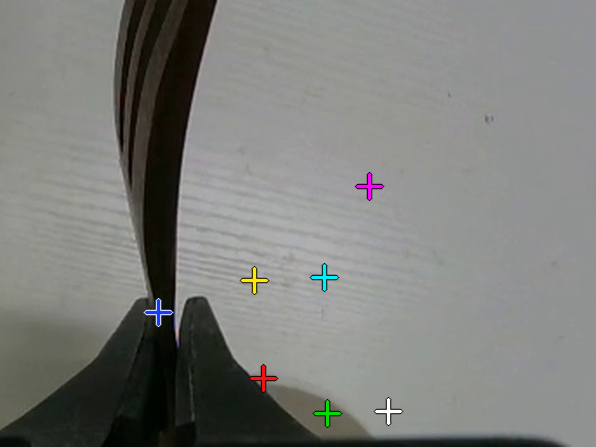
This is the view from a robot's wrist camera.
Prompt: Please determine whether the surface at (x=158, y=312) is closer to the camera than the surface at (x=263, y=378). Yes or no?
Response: Yes

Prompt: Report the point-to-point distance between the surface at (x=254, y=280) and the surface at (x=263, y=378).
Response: 3.3 centimeters

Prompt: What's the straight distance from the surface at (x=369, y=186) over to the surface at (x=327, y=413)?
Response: 8.0 centimeters

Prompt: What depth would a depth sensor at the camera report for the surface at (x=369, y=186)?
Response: 25.2 centimeters

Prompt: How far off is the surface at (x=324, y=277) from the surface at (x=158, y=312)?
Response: 12.8 centimeters

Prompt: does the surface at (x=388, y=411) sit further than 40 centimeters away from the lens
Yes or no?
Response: No

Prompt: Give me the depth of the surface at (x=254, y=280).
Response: 23.4 centimeters

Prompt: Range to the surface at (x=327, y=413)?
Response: 23.7 centimeters

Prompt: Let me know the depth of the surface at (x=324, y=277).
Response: 24.3 centimeters

